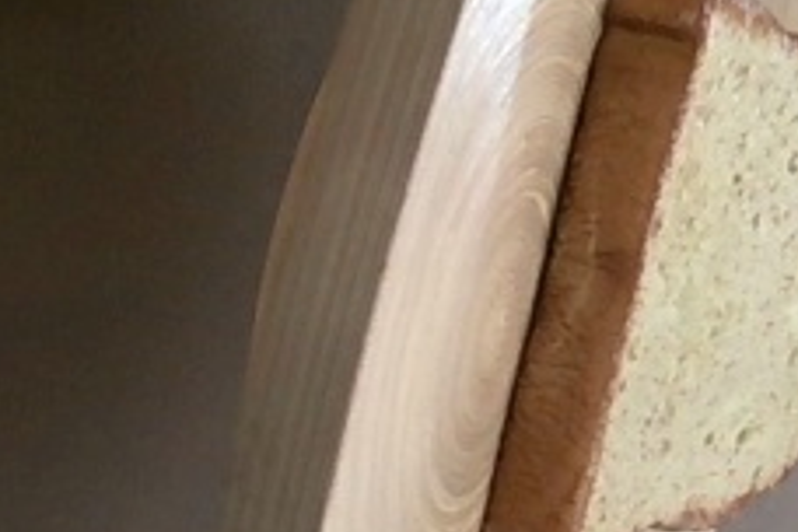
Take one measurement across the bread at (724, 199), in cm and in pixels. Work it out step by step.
Physical size ≈ 8.3 cm
Edge pixels: (645, 526), (769, 16)
Size in pixels = √((769 - 645)² + (526 - 16)²) = 525 px
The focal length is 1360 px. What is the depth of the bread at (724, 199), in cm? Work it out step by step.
Distance from the camera = focal length · physical size / size in pixels = 1360 · 8.3 / 525 = 21.5 cm
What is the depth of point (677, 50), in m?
0.186
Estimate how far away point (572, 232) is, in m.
0.194
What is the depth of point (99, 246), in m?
0.306
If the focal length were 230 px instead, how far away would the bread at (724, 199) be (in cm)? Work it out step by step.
Distance from the camera = focal length · physical size / size in pixels = 230 · 8.3 / 525 = 3.6 cm
